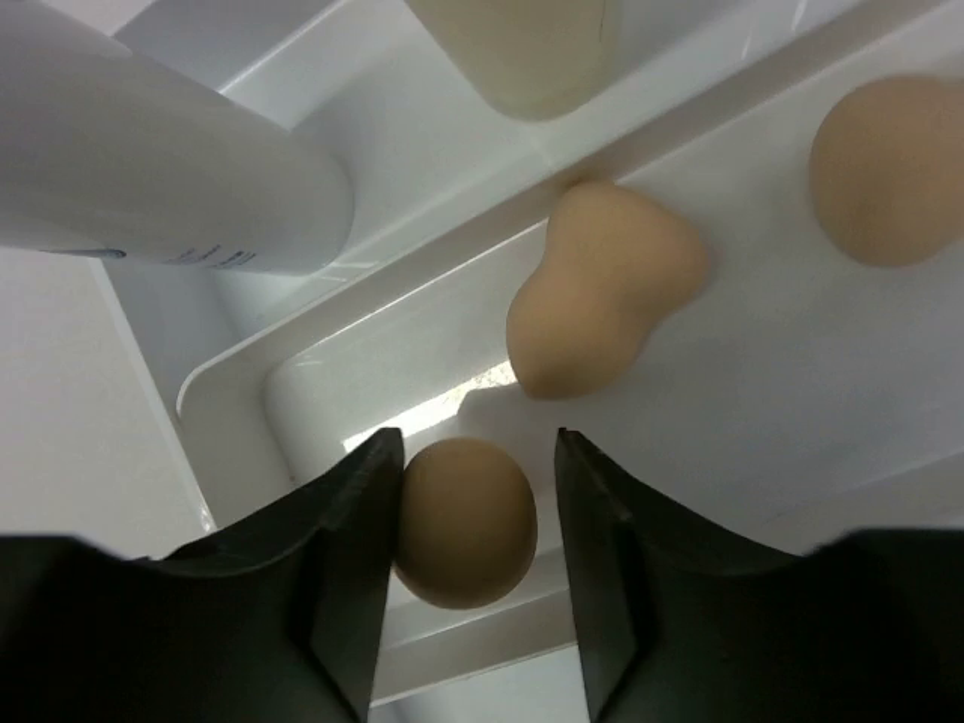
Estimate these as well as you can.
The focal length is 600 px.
Operator: If I tell someone standing where the camera is to look right of the white bottle near (x=167, y=167) to find the beige sponge, is that correct advice?
A: no
B: yes
Robot: B: yes
Operator: In pixel coordinates, is x of the white bottle near (x=167, y=167) minus x of the beige sponge negative or positive?
A: positive
B: negative
Robot: B: negative
Operator: After mirroring the image left-to-right, which would appear higher, the beige sponge or the white bottle near (x=167, y=167)?
A: the white bottle
B: the beige sponge
Robot: A: the white bottle
